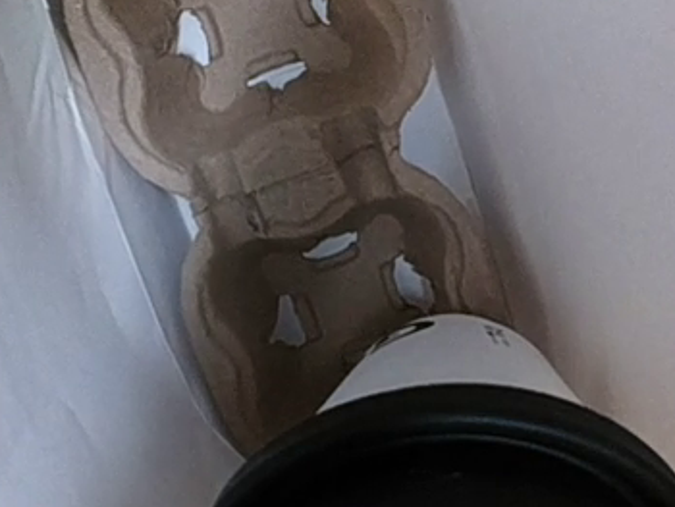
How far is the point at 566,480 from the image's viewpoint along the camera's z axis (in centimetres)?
7.7

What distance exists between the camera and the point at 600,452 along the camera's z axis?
79mm

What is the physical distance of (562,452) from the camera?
8.0 centimetres

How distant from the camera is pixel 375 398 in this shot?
0.291 ft
